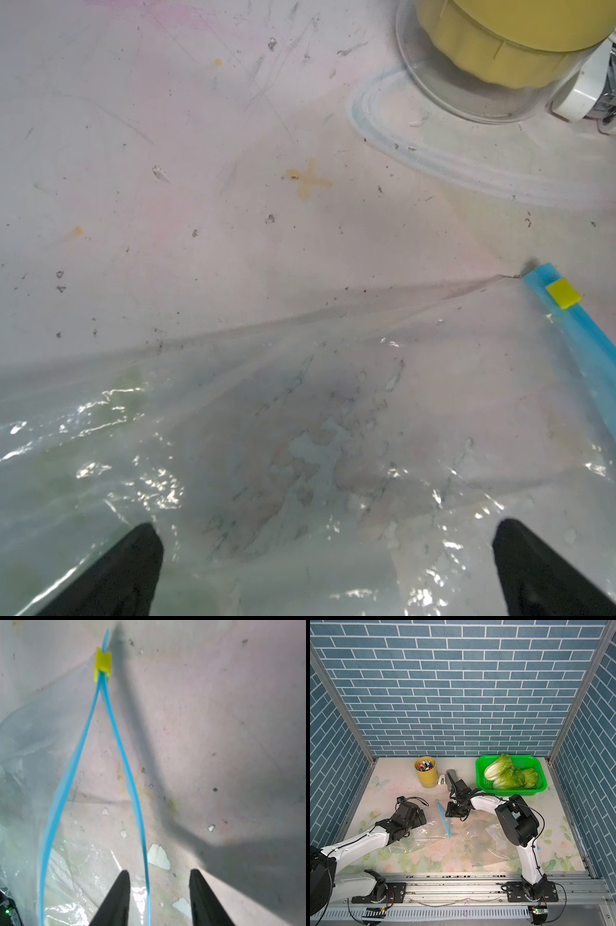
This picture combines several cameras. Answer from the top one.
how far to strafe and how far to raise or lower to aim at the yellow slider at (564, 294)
120 millimeters to the right and 25 millimeters up to line up with the yellow slider at (564, 294).
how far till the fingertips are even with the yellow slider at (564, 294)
101 millimeters ahead.
